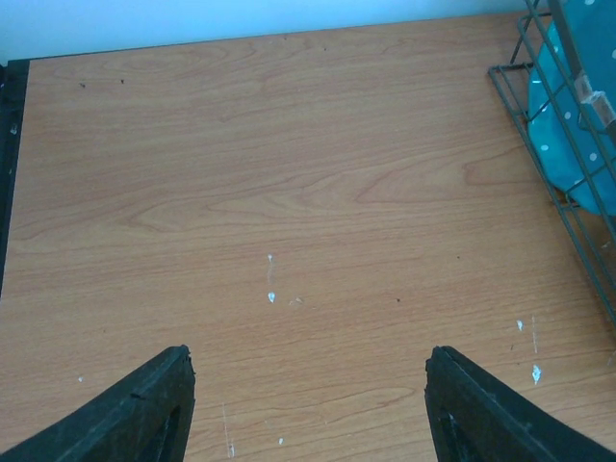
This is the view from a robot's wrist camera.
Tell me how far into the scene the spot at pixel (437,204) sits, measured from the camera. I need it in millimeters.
346 mm.
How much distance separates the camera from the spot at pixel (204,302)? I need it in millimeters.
311 mm.
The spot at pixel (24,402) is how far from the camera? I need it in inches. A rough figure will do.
11 in.
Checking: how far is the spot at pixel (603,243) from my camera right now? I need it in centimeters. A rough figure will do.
34 cm.
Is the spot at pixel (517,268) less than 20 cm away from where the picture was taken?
No.
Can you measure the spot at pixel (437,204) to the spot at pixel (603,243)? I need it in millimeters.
151 mm.
